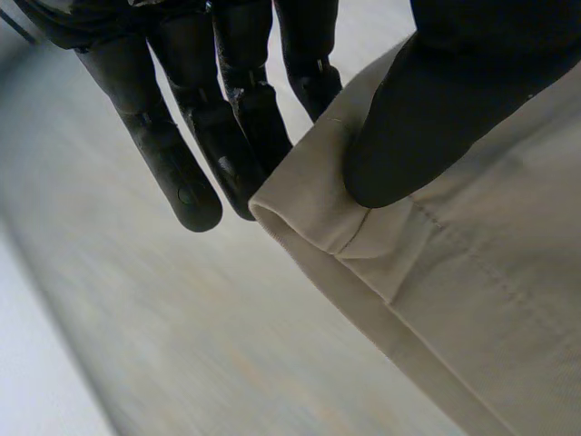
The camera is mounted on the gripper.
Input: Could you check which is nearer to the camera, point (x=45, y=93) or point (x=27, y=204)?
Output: point (x=27, y=204)
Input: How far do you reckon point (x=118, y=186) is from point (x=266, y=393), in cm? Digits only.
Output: 56.1
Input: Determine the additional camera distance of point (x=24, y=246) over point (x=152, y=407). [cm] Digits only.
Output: 24.0
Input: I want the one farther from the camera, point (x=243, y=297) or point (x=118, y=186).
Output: point (x=118, y=186)
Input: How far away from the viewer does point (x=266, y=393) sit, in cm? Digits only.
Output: 53.2
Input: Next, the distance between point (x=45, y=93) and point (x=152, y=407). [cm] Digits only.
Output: 98.2
